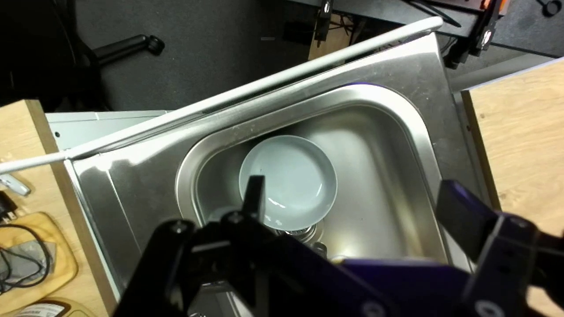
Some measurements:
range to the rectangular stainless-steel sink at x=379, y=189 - 633 millimeters
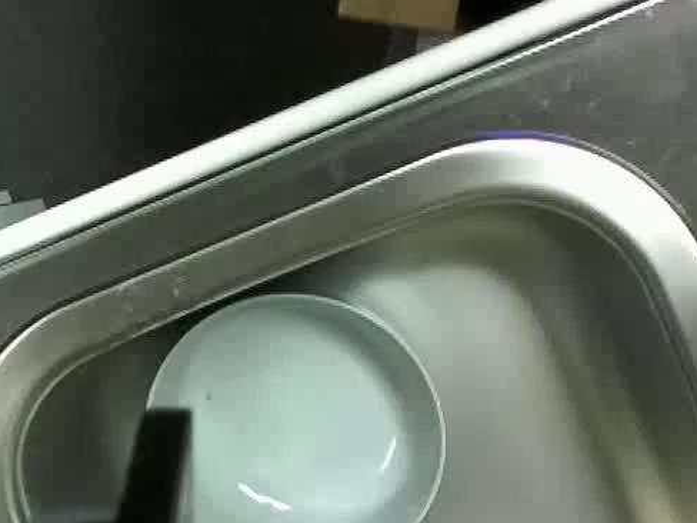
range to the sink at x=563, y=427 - 673 millimeters
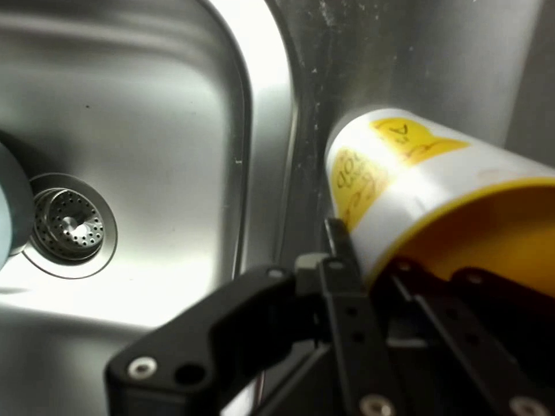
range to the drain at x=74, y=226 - 441 millimeters
